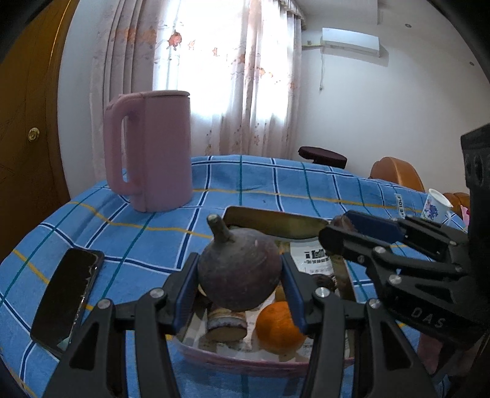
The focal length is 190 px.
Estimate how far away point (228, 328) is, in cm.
12.3
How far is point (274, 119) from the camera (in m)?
1.919
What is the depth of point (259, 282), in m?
0.087
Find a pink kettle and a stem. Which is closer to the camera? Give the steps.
Pink kettle: pixel (159, 171), depth ≈ 29.2 cm
Stem: pixel (222, 234), depth ≈ 9.4 cm
Depths: 9.4 < 29.2
Closer: stem
